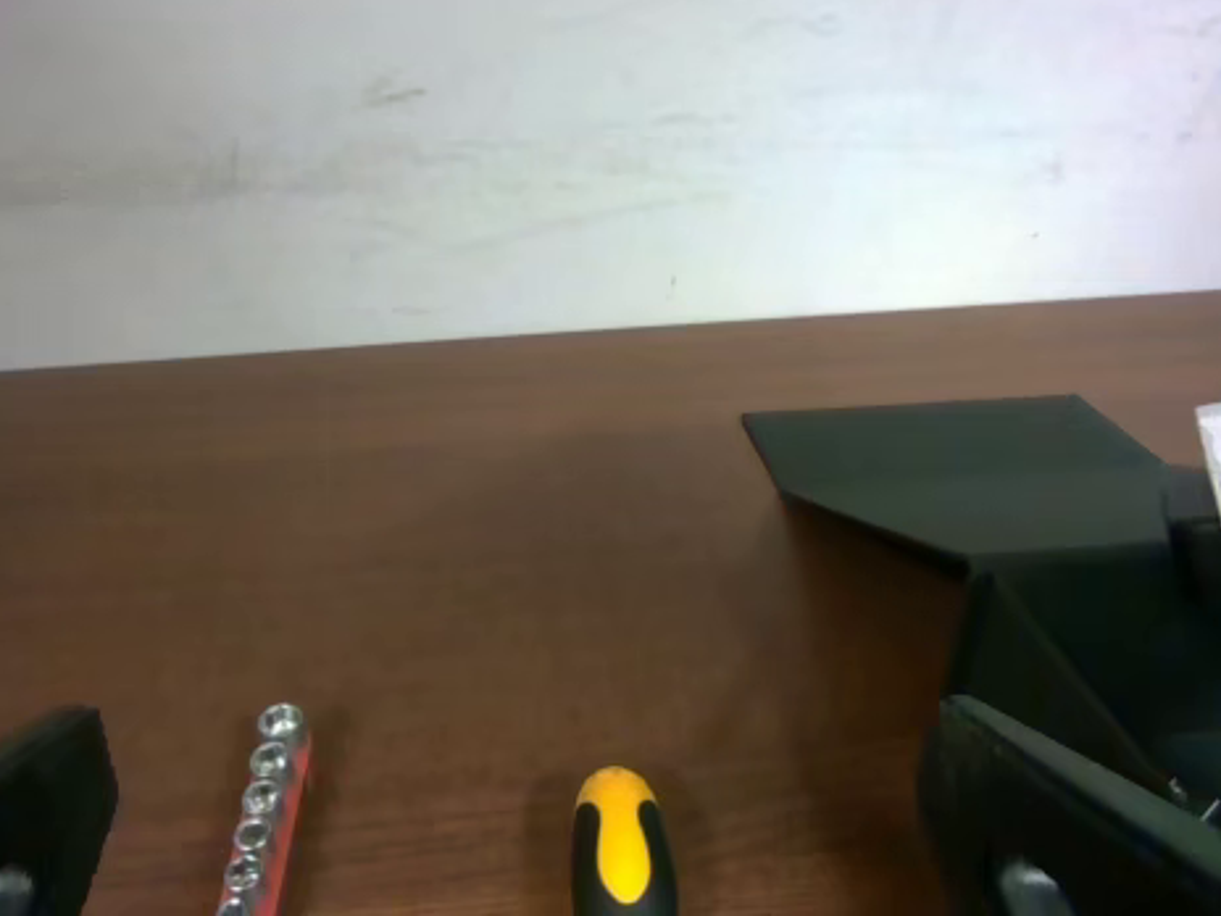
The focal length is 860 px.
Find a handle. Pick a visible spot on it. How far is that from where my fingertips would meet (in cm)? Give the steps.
Where the fingertips would meet: pixel (512, 747), depth ≈ 9.5 cm
Handle: pixel (619, 851), depth ≈ 23.3 cm
Forward = object depth - fingertip depth = 23.3 - 9.5 = 13.8 cm
Right of the fingertips ≈ 2.8 cm
Down from the fingertips ≈ 7.8 cm
Distance = sqrt(forward^2 + right^2 + down^2) = sqrt(13.8^2 + 2.8^2 + 7.8^2) = 16.1 cm
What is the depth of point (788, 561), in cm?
38.6
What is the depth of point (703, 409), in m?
0.510
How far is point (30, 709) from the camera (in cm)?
32.5
